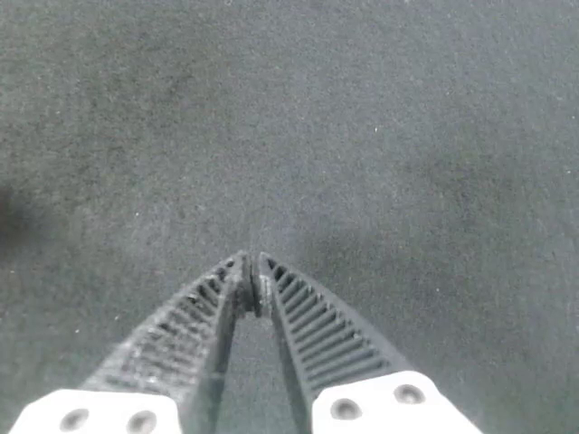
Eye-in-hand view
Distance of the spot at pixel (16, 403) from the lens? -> 150 mm.
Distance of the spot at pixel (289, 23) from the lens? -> 214 mm.
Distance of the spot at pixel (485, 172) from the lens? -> 200 mm.
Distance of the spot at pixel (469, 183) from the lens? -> 197 mm.
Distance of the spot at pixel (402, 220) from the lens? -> 188 mm.
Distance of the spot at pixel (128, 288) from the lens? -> 167 mm.
